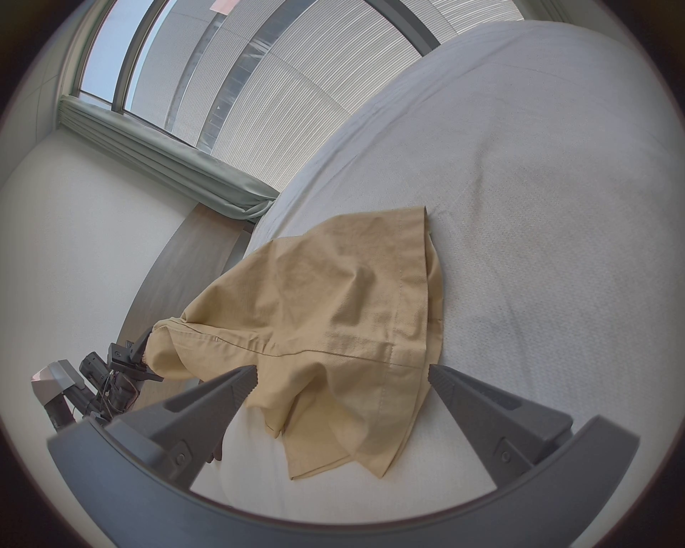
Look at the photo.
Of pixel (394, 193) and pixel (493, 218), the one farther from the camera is pixel (394, 193).
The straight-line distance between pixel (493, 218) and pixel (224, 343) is 0.298 meters.
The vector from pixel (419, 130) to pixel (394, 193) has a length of 0.141 meters.
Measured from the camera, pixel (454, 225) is 0.136 meters away.
